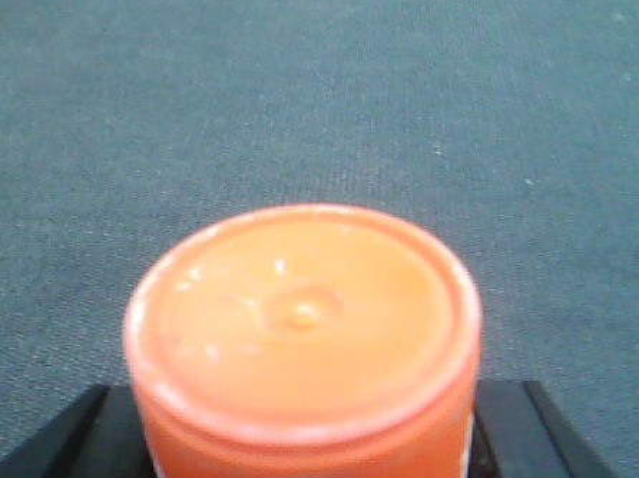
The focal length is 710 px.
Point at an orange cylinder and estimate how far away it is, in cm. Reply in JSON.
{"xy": [303, 338], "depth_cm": 8.0}
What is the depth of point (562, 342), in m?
0.200
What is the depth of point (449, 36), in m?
0.351
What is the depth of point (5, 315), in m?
0.195
